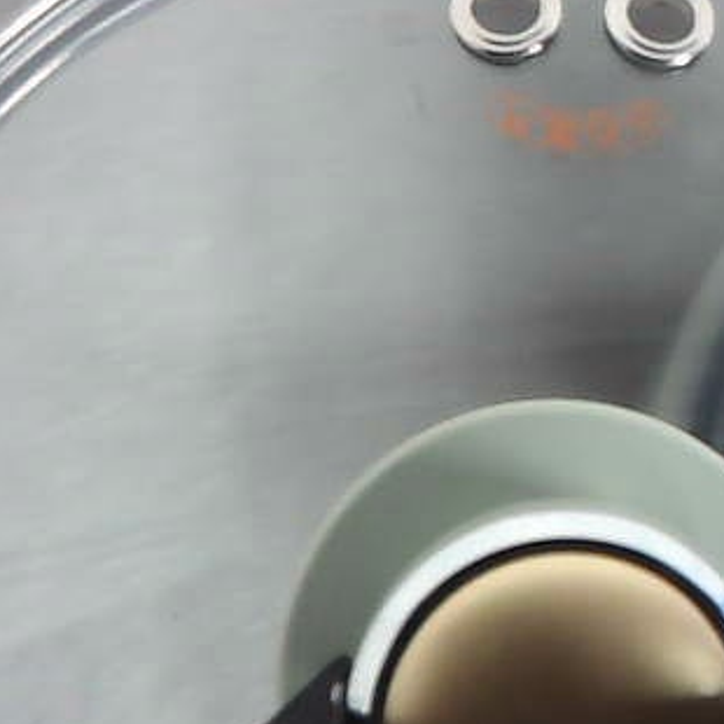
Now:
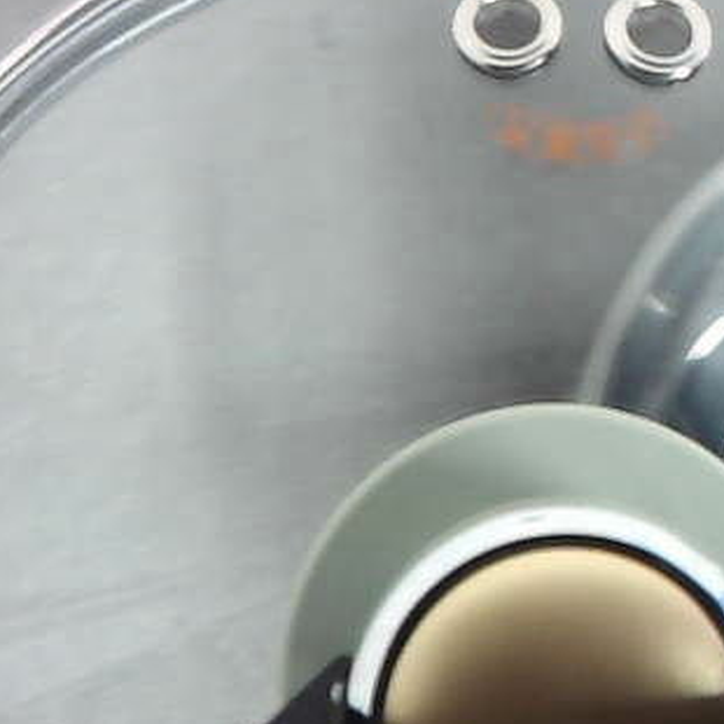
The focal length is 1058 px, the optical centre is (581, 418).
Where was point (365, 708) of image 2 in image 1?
on the gripper
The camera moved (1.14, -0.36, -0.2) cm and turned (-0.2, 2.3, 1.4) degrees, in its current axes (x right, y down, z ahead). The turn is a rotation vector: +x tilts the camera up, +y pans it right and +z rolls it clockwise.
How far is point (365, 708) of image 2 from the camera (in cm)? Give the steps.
Match in image 1: it moves with the camera, so can't triangulate
Estimated depth ≈ 10.8 cm
